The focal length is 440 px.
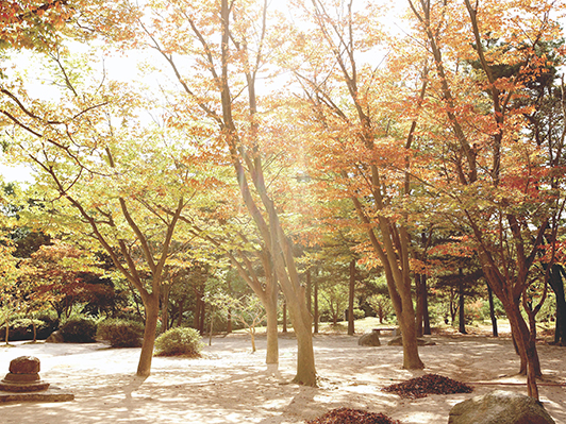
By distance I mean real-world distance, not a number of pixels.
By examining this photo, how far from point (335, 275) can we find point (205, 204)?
1598 cm

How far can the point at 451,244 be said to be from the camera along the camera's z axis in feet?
26.4

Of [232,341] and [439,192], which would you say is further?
[232,341]

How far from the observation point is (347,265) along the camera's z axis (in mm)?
25715

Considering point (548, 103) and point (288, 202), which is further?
point (288, 202)

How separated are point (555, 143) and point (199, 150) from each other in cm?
635

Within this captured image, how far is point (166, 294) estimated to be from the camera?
21.3 m

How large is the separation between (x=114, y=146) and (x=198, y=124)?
188 cm

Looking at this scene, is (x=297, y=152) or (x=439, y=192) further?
(x=297, y=152)

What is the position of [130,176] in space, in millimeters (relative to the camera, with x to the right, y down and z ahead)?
(-3198, -736, 9102)

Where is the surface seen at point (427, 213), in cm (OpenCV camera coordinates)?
(241, 2, 733)

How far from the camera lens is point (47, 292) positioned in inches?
771

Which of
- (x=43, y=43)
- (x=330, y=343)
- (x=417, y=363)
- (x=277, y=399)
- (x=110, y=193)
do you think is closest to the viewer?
(x=43, y=43)

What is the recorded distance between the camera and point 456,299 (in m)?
29.0

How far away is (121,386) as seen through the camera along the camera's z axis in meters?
8.59

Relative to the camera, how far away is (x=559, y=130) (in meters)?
8.30

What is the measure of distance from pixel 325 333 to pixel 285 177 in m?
16.2

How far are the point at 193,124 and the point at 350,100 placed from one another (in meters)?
5.40

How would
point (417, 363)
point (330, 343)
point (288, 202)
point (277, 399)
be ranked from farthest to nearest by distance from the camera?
point (330, 343)
point (288, 202)
point (417, 363)
point (277, 399)

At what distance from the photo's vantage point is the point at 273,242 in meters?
8.73

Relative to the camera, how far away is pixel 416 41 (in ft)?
31.8

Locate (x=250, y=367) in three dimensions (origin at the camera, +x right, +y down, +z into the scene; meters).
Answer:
(-0.87, 4.16, 11.71)

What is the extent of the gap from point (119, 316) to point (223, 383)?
18415mm
